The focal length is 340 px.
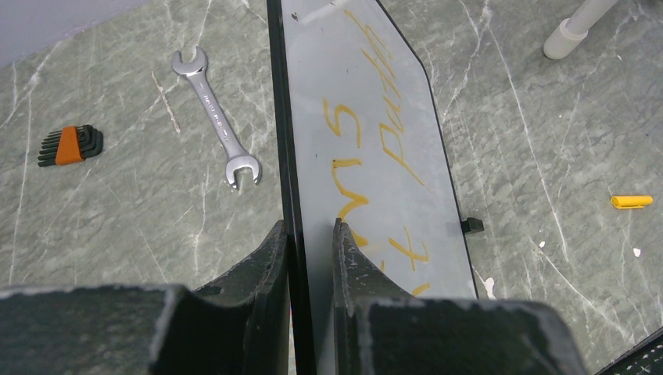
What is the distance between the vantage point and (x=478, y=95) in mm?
440

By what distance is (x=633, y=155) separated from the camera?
414 millimetres

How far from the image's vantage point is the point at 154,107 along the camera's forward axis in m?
0.444

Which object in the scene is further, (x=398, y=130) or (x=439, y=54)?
(x=439, y=54)

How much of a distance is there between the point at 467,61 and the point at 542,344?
49.2cm

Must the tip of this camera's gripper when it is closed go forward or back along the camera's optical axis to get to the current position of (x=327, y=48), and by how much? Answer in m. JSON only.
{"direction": "forward", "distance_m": 0.041}

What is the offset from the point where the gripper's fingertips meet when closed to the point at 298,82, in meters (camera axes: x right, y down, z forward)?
(-0.009, -0.066, 0.005)

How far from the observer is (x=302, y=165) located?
0.140 meters

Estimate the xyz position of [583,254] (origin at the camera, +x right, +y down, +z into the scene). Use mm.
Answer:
(290, 74, 382)

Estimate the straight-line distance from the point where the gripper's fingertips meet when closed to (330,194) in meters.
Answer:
0.017

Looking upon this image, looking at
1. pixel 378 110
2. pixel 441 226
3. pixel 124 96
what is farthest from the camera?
pixel 124 96

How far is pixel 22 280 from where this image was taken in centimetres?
38.6

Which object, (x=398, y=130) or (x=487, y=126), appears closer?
(x=398, y=130)

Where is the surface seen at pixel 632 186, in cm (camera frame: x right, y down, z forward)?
(36.5, -0.4, 40.3)

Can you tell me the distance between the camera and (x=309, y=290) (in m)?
0.119

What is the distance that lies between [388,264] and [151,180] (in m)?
0.346

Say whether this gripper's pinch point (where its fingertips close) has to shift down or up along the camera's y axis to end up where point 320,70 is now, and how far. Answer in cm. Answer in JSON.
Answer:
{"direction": "up", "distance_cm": 8.0}

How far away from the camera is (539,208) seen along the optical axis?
1.306 feet

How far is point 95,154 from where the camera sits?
42.6cm

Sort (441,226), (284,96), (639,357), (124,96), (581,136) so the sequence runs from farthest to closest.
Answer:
(124,96)
(581,136)
(639,357)
(441,226)
(284,96)

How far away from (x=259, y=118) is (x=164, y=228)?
178mm

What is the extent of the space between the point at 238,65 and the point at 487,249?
0.396 meters

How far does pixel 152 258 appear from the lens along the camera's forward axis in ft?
1.279

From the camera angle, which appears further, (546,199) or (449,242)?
(546,199)

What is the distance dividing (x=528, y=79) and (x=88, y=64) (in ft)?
1.977

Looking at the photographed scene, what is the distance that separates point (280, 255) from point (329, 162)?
6.8cm

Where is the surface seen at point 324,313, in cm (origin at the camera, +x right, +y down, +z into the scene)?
(-0.2, 4.4, 12.1)
